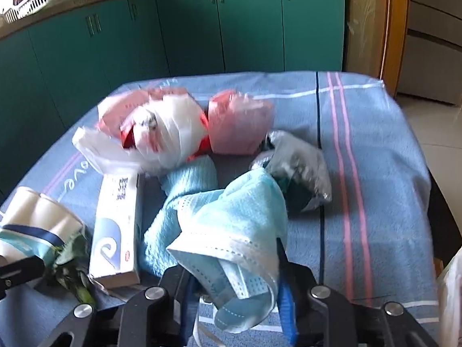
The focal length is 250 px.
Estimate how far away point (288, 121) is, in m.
0.306
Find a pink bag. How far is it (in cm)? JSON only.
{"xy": [241, 121], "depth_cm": 22.6}
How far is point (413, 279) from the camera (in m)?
0.139
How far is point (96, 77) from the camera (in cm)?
92.4
